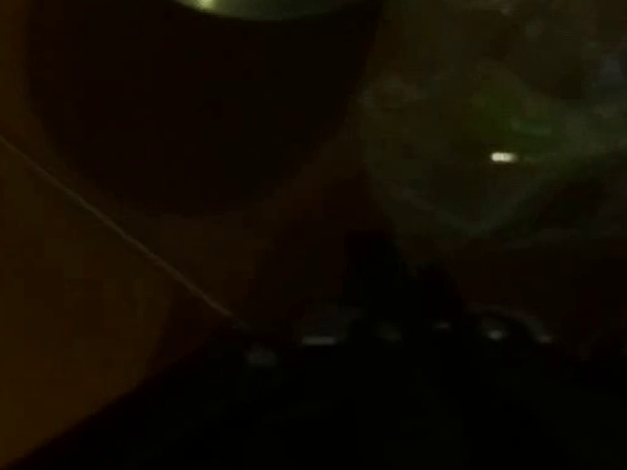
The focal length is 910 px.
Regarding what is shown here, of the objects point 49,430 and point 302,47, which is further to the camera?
point 302,47

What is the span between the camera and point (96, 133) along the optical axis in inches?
9.53

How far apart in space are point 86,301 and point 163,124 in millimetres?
51

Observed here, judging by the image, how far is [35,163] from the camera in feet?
0.812

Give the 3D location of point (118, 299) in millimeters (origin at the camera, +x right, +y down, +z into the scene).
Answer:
(-53, 17, 244)

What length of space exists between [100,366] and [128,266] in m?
0.039

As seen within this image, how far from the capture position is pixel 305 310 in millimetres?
264

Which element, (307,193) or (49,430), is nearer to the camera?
(49,430)

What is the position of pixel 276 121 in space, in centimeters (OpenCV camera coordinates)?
(-1.0, -3.0, 23.7)

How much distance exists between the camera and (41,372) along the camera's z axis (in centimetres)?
20.8

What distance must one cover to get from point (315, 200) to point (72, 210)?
0.222 ft

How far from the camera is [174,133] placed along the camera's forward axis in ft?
0.789

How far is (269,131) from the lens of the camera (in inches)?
9.39

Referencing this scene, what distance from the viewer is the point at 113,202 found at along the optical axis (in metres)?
0.252

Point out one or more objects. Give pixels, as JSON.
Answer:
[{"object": "plastic bag", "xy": [608, 83]}]

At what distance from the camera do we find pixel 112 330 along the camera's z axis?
9.29 inches

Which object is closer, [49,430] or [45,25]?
[49,430]

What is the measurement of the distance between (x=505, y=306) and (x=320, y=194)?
0.059 meters
